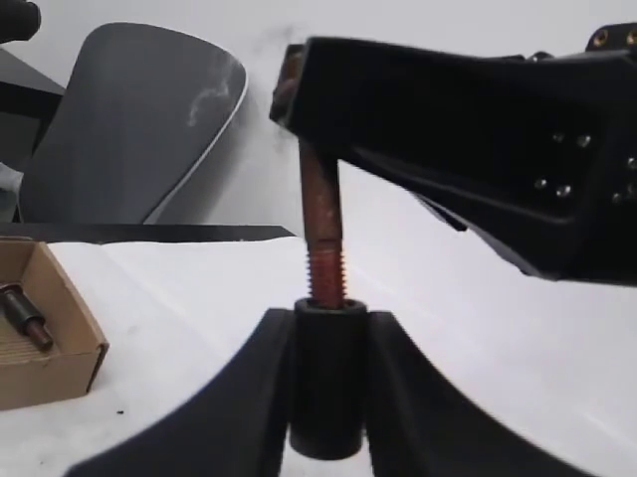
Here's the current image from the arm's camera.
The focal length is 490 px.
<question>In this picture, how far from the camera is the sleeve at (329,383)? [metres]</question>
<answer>0.107</answer>
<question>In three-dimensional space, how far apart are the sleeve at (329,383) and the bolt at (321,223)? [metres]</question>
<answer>0.035</answer>
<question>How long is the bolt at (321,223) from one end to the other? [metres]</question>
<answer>0.036</answer>
